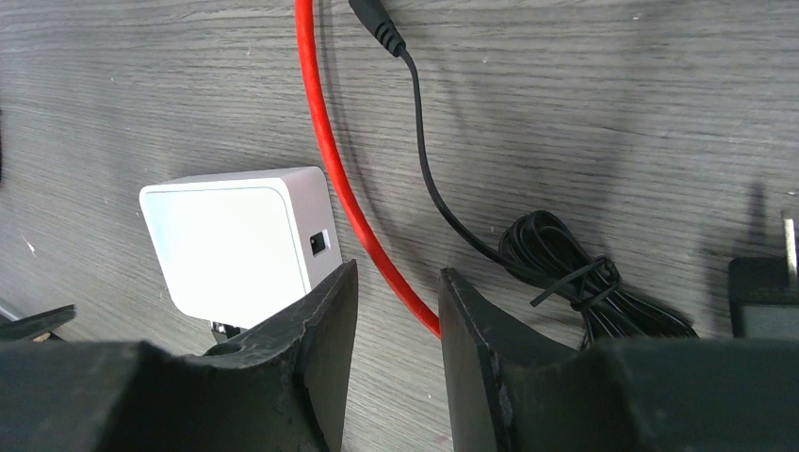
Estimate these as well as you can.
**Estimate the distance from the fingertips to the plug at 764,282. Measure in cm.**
10.5 cm

